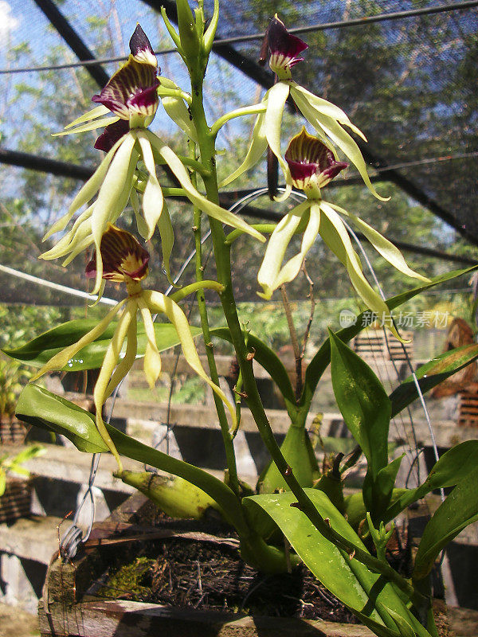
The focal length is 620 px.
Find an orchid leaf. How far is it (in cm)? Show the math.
Location: (127, 446)
Edge pixels: (20, 396), (240, 505)
Size in pixels = sqrt((240 - 20)^2 + (505 - 396)^2) = 246 px
True size: about 14.5 cm
Depth = focal length * true size / size in pixels = 620 * 14.5 / 246 = 36.5 cm
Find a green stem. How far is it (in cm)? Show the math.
Location: (241, 350)
Edge pixels: (193, 72), (409, 597)
Size in pixels = sqrt((409 - 193)^2 + (597 - 72)^2) = 568 px
True size: about 30.9 cm
Depth = focal length * true size / size in pixels = 620 * 30.9 / 568 = 33.7 cm
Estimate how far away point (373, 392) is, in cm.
44.0
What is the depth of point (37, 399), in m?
0.364
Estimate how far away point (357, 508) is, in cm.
48.3
